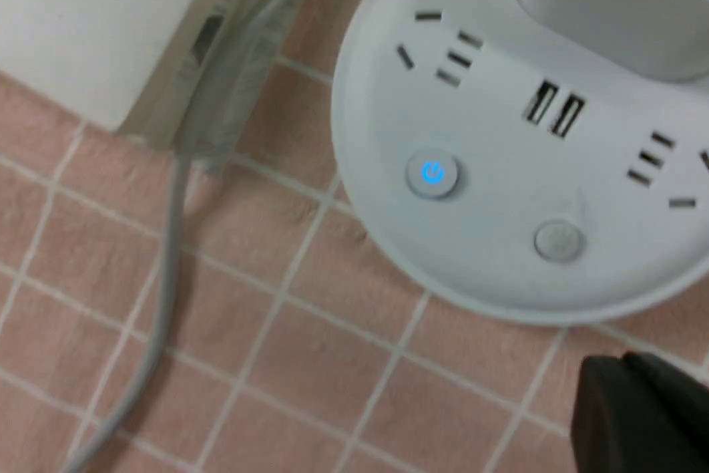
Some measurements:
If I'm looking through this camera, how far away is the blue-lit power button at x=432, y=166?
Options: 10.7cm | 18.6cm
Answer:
18.6cm
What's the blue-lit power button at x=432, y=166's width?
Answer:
1.6cm.
